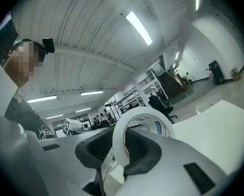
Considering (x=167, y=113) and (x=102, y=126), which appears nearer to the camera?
(x=167, y=113)

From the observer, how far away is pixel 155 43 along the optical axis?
1.80 meters

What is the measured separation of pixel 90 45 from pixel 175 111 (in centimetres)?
369.9

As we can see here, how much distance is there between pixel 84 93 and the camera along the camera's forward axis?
2.27 meters

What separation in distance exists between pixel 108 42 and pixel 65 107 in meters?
4.21

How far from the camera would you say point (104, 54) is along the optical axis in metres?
1.58

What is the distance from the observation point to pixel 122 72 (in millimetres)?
2934

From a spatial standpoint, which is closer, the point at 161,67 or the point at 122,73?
the point at 122,73

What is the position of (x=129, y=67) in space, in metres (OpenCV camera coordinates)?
(0.332, -1.377, 2.641)

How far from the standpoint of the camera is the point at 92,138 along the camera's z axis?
0.214 feet

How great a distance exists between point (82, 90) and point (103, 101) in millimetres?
2157

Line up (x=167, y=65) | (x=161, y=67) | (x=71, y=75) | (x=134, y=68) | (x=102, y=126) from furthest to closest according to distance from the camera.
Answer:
(x=161, y=67)
(x=167, y=65)
(x=134, y=68)
(x=102, y=126)
(x=71, y=75)

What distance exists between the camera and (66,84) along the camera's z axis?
175.5 centimetres

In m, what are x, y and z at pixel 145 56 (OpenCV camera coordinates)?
(1.115, -1.926, 2.474)

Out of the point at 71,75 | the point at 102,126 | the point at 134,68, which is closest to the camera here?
the point at 71,75

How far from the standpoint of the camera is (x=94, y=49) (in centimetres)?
128.6

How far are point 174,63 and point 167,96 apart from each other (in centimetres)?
308.1

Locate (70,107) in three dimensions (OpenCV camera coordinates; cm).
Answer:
(-332.1, 64.7, 331.4)

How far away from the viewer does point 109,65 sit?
2.10 m

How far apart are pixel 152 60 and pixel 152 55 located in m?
0.24

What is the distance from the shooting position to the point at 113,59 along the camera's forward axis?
1916mm

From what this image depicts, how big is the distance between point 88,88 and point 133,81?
7.844ft

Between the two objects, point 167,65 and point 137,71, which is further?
point 167,65
